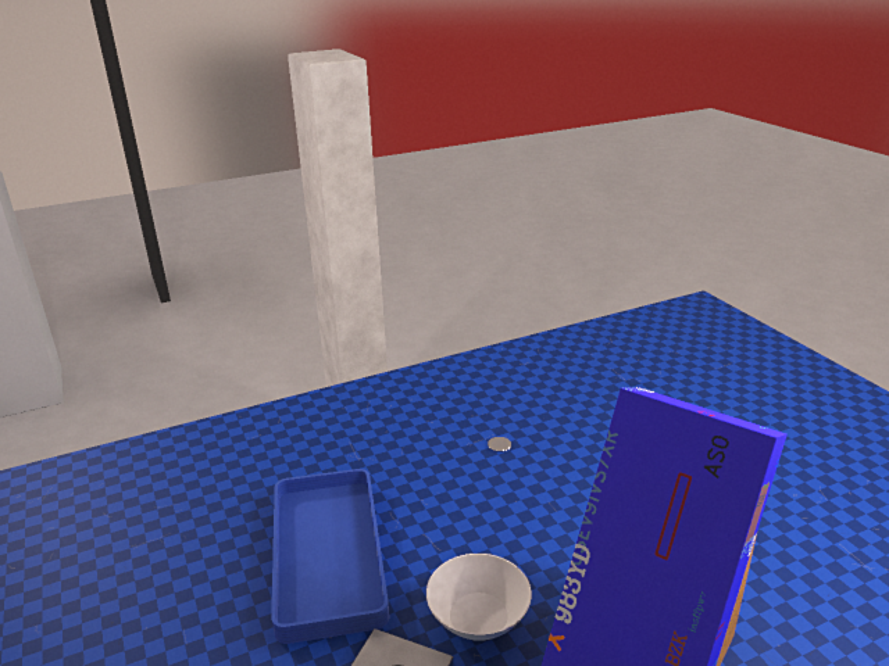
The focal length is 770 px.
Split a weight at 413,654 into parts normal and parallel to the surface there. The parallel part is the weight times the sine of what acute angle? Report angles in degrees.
0

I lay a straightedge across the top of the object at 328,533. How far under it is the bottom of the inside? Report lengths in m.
0.016

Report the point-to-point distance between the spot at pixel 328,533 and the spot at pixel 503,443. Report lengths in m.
0.210

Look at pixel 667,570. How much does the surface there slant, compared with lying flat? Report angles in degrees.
62

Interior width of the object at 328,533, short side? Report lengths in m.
0.084

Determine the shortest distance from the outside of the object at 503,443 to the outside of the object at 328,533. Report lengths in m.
0.132

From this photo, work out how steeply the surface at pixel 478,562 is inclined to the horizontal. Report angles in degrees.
63

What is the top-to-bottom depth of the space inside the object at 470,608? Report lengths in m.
0.026

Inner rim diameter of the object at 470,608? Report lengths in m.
0.078

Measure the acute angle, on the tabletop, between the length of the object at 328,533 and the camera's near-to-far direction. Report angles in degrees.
9

